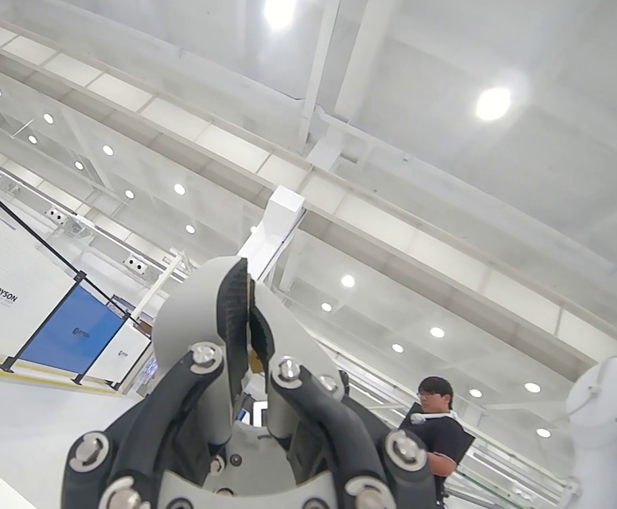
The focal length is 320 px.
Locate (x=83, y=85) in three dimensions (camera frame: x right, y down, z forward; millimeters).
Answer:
(-3674, -2818, 4968)

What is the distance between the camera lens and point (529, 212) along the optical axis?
4.229 metres

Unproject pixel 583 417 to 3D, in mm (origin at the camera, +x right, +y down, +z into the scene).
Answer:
(513, 301, 613)

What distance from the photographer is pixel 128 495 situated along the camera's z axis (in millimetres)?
56

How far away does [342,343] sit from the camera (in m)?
6.826

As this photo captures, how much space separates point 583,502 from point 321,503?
725mm

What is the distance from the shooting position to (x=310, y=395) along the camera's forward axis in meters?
0.088

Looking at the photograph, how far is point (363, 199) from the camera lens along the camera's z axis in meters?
4.895

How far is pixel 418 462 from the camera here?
3.02 inches

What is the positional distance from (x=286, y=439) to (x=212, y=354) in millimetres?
35

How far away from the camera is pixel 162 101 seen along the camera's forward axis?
5.174 m

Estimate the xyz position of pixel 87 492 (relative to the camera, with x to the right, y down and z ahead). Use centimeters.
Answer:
(-5.0, 5.4, 6.0)

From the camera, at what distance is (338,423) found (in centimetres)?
8.0

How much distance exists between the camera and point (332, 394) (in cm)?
8.9
